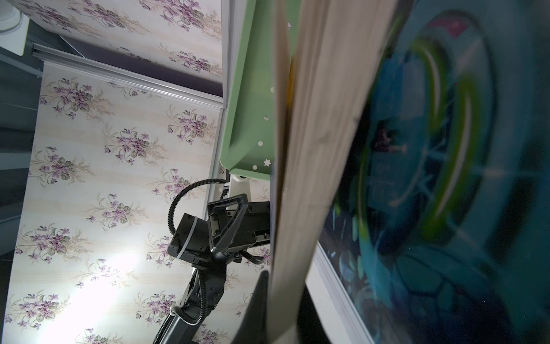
[request] Is the white-blue swirl book seen at (446, 149) less than 100 mm away from where the picture was taken?
[reply] Yes.
[request] Is pixel (488, 73) less than 100 mm away from where the picture was taken?
[reply] Yes.
[request] Is pixel (100, 231) less than 300 mm away from where the picture was taken?
[reply] No.
[request] Is pixel (203, 101) less than 300 mm away from where the picture was taken?
[reply] No.
[request] Is pixel (499, 76) less than 23 mm away from where the picture was taken?
[reply] No.
[request] Is pixel (143, 127) less than 1000 mm away from where the picture was taken?
[reply] Yes.
